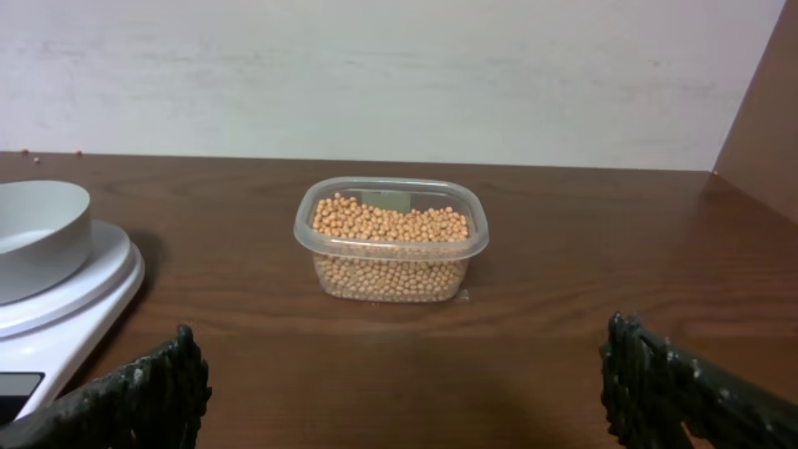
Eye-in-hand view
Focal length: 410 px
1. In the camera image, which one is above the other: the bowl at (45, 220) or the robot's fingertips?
The bowl at (45, 220).
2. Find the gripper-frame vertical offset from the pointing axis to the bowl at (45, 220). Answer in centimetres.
6.8 cm down.
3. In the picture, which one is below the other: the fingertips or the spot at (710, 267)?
The fingertips.
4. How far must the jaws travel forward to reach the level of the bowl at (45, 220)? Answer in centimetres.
23.5 cm.
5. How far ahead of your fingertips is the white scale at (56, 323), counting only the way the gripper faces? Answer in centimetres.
15.6 cm.
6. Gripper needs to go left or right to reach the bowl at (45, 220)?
Left.
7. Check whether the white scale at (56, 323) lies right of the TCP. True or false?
False.
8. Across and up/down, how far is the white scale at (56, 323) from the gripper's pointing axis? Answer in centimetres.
24.2 cm left and 11.3 cm down.
